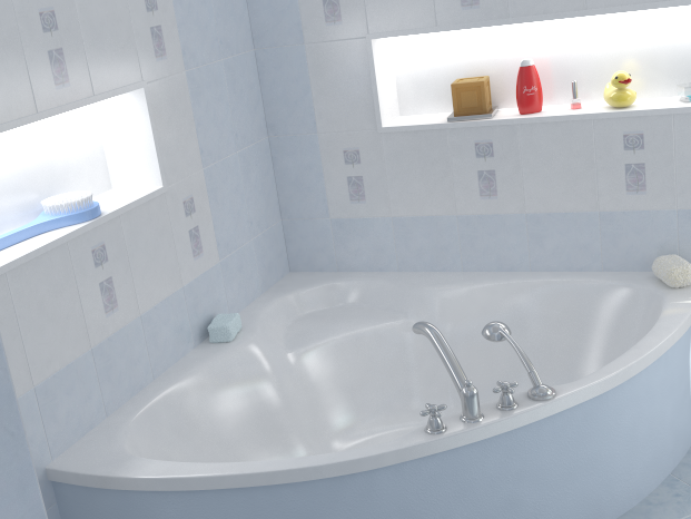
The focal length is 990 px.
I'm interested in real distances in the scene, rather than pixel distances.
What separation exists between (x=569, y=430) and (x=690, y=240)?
101 cm

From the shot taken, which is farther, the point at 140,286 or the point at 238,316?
the point at 238,316

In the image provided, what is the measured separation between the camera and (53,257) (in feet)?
8.69

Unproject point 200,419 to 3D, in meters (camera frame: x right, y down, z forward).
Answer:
(-0.45, 0.50, 3.07)

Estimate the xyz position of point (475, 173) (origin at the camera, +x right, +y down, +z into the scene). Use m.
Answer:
(0.46, -0.31, 3.53)

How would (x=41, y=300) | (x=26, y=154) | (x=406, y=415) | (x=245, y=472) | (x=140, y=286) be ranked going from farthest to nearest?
(x=406, y=415), (x=140, y=286), (x=26, y=154), (x=41, y=300), (x=245, y=472)

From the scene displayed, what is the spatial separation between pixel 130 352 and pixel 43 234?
467 mm

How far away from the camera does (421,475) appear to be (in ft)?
8.21

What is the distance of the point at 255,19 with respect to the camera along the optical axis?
12.0 ft

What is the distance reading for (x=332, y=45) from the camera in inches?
141

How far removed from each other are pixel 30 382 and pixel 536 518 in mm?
1393

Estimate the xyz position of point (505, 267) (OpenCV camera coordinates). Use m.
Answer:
(0.58, 0.03, 3.60)

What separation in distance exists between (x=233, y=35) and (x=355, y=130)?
0.56m

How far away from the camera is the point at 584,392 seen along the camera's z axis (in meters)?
2.64

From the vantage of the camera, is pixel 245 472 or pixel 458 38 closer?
pixel 245 472

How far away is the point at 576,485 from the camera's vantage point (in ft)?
8.90

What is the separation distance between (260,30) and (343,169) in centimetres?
60

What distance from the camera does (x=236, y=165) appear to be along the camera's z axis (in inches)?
140

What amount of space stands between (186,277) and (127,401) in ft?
1.61

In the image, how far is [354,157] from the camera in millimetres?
3685

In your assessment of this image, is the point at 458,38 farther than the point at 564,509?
Yes

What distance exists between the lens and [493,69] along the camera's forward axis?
3.58m

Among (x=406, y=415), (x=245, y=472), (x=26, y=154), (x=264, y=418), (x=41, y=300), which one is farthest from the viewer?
(x=406, y=415)
